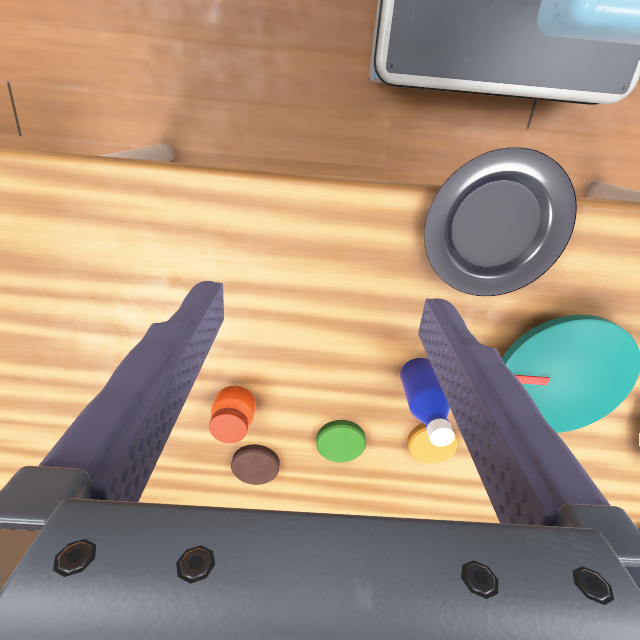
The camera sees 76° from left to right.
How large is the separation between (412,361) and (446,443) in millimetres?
127

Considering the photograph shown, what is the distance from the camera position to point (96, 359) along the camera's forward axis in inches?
22.35

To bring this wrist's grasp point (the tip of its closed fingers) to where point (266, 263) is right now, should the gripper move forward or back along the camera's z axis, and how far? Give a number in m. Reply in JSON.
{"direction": "forward", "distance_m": 0.335}

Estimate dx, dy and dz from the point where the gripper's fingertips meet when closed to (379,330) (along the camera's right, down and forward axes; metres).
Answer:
(0.078, 0.019, 0.377)

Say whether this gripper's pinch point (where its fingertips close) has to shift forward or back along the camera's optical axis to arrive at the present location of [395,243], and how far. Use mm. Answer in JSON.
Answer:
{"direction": "forward", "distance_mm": 323}

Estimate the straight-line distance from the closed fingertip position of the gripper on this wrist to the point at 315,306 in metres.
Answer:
0.362

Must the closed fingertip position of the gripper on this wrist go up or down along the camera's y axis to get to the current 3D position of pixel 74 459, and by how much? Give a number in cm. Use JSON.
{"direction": "down", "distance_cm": 3.1}

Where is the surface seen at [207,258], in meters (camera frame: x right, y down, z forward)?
(-0.138, -0.075, 0.501)

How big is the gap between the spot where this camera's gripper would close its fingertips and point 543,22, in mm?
208

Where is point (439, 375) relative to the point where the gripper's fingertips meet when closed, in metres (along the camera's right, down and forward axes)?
(0.040, 0.024, -0.026)

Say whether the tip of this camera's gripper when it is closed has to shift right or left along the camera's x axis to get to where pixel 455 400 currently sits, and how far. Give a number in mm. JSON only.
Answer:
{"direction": "right", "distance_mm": 40}

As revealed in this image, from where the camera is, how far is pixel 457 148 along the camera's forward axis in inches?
44.38

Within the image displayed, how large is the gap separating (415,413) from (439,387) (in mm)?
43

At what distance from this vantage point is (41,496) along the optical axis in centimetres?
6.8

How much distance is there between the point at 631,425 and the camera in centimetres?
61.8

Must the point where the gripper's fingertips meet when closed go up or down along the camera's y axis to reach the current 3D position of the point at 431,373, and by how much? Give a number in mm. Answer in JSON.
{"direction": "down", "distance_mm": 74}

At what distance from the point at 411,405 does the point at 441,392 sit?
0.131 feet

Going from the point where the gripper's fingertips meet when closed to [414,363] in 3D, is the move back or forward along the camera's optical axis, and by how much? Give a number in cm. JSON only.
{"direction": "forward", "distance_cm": 38.4}

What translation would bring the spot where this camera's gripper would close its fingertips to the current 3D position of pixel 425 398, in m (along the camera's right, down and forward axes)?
(0.126, 0.099, 0.325)

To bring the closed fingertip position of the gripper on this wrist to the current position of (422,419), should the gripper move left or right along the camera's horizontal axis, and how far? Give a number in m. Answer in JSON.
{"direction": "right", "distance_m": 0.122}
